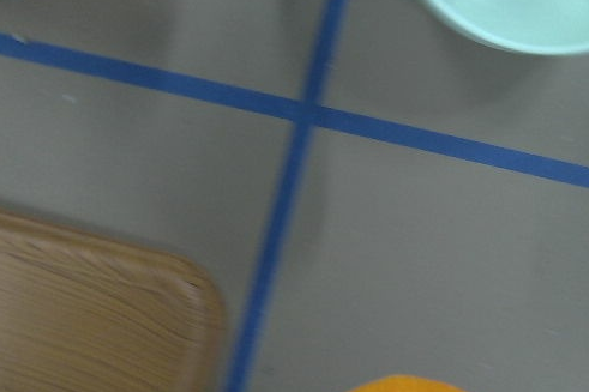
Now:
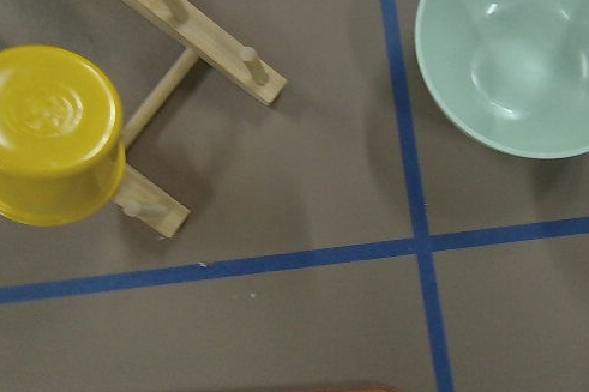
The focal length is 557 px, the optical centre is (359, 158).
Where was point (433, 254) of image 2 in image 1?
[314, 129]
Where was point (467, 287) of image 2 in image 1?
[341, 183]
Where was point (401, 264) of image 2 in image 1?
[269, 126]
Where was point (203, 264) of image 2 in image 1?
[19, 38]
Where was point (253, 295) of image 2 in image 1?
[71, 100]
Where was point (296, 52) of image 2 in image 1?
out of view
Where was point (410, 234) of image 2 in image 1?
[296, 95]
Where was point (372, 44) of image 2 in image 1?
out of view
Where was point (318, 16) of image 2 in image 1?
out of view
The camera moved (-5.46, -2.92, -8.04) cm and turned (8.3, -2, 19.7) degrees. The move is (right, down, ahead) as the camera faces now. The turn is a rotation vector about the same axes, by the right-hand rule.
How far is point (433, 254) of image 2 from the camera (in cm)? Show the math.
Match in image 1: (314, 129)
Lens distortion: small
Corrected for the turn = (314, 129) rotated by (-8.3, 2, -19.7) degrees = (340, 222)
Shift in x = 340 - 433 = -93 px
Pixels from centre = 340 - 359 = -19 px
Depth = (focal length * move right - pixels from centre * move ahead) / shift = (557 * (-5.46) - (-19) * (-8.04)) / (-93) = (-3041.22 - 152.76) / (-93) = -3193.98 / (-93) = 34.3 cm
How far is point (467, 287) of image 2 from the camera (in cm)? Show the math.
Match in image 1: (341, 183)
Lens distortion: small
Corrected for the turn = (341, 183) rotated by (-8.3, 2, -19.7) degrees = (384, 265)
Shift in x = 384 - 467 = -83 px
Pixels from centre = 384 - 359 = 25 px
Depth = (focal length * move right - pixels from centre * move ahead) / shift = (557 * (-5.46) - 25 * (-8.04)) / (-83) = (-3041.22 - (-201)) / (-83) = -2840.22 / (-83) = 34.2 cm
